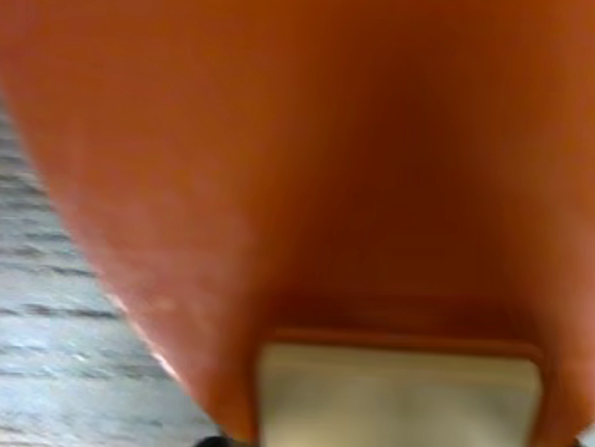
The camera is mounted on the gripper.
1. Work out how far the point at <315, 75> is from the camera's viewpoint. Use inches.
2.5 in
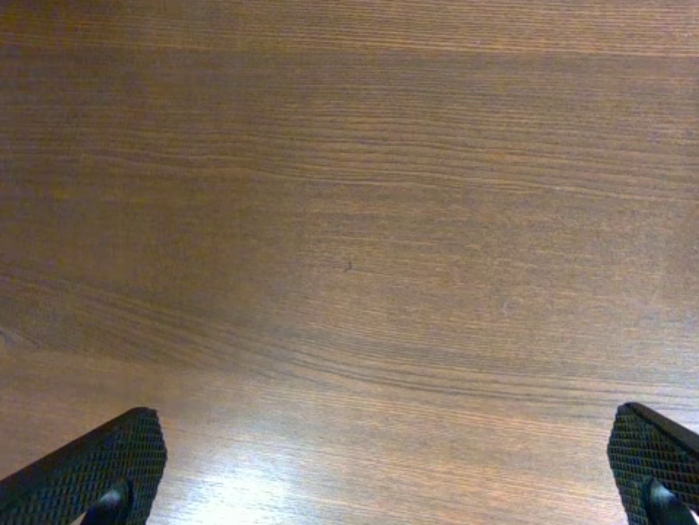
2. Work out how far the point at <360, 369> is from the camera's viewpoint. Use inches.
15.4 in
